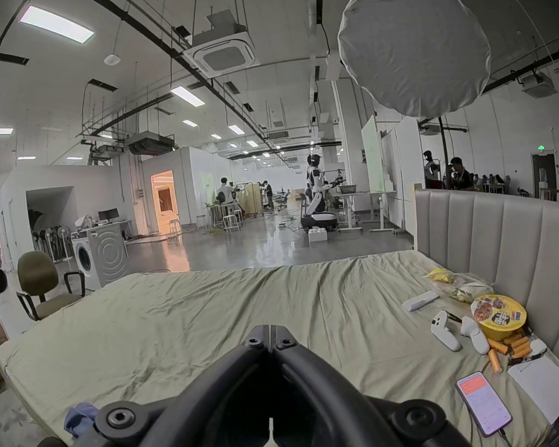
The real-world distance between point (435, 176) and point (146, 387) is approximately 208.5 in.
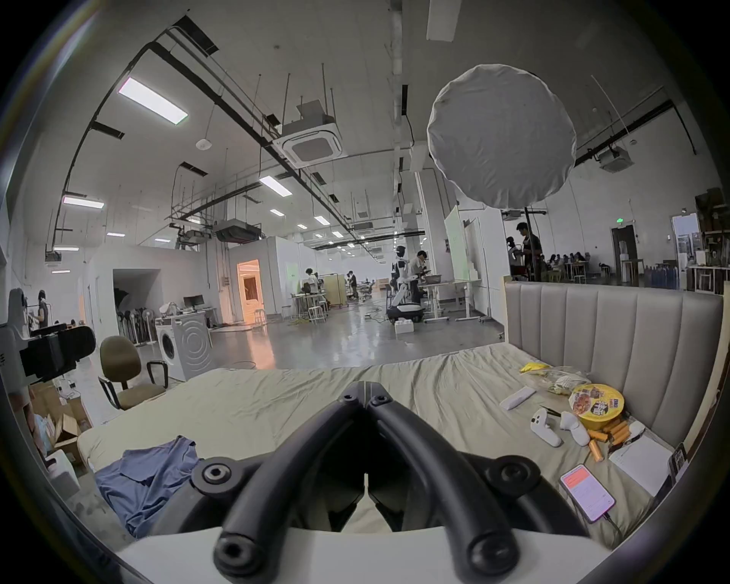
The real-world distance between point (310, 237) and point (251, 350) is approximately 216.8 in.
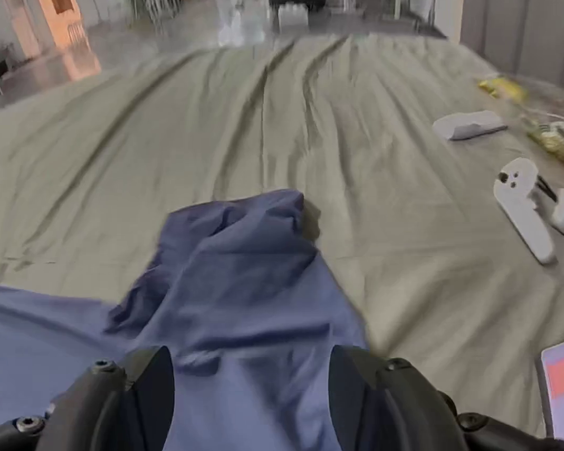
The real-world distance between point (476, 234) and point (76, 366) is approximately 17.1 in.
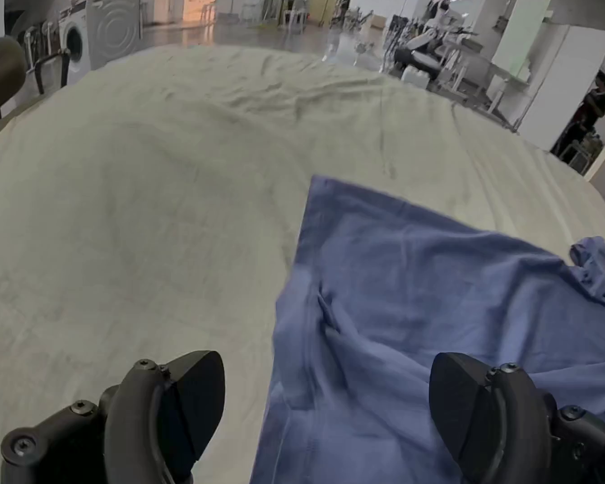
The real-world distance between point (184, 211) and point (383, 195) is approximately 7.6 in.
